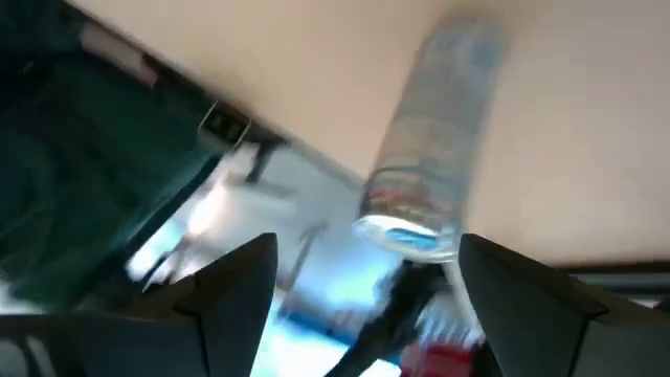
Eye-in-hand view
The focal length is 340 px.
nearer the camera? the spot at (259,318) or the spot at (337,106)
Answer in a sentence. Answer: The spot at (259,318) is in front.
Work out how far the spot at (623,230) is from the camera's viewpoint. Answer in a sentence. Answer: The depth is 29.3 cm.
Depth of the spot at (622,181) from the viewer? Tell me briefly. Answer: Around 24.8 cm.
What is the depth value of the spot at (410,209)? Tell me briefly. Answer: Estimated at 14.0 cm.
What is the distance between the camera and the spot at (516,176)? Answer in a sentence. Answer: The depth is 29.0 cm.
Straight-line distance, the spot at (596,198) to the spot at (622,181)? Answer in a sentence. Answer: It comes to 2.8 cm.
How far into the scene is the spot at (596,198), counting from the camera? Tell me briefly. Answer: Approximately 27.3 cm.
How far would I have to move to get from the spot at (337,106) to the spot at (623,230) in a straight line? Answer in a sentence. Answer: It's about 27.4 cm.
